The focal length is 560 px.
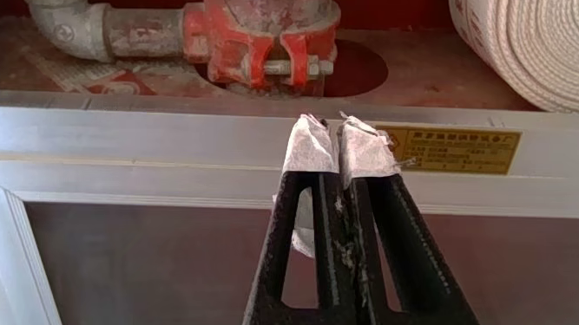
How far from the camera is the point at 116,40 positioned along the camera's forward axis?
38.9 cm

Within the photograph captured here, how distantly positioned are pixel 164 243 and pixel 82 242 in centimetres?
5.9

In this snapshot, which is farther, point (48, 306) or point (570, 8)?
point (48, 306)

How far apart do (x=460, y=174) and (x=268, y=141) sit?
0.412ft

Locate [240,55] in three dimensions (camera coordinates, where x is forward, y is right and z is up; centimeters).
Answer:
(36.9, -3.2, 7.1)

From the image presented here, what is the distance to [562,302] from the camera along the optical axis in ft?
1.463

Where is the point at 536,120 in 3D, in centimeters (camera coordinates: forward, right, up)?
(34.9, 15.4, 2.7)

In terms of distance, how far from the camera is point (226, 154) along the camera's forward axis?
0.353 m

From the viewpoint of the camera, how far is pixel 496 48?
347mm

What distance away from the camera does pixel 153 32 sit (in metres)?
0.386

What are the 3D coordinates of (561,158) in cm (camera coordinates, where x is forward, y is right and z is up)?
(35.5, 17.3, 0.3)

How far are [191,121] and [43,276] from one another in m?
0.189

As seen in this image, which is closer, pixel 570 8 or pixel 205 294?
pixel 570 8

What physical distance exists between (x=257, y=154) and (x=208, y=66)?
0.085m

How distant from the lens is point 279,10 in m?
0.349

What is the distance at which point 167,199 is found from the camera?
374 mm

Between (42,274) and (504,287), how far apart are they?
35.4 cm

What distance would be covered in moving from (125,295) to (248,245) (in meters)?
0.114

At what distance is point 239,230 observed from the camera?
0.398 meters

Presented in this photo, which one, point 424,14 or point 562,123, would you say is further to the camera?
point 424,14

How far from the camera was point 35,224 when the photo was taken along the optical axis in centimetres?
39.3
